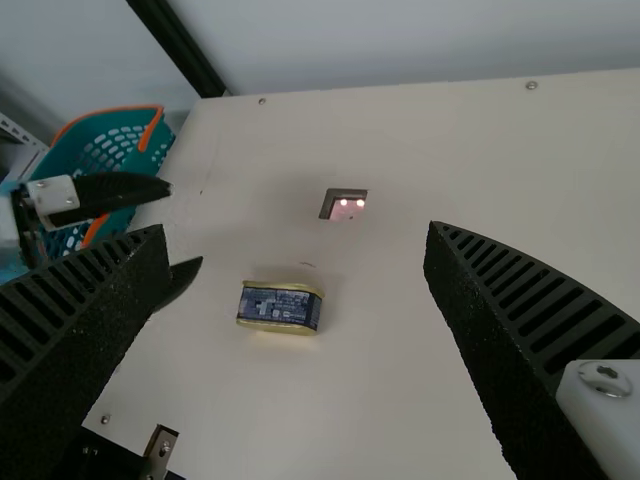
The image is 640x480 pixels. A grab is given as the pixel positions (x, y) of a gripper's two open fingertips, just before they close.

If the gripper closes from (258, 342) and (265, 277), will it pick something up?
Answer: Yes

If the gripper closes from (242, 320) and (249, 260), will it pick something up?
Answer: No

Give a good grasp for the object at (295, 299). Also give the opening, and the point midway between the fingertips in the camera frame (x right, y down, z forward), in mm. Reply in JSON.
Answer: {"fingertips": [[271, 341], [291, 282]], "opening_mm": 75, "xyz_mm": [-47, 86, 474]}

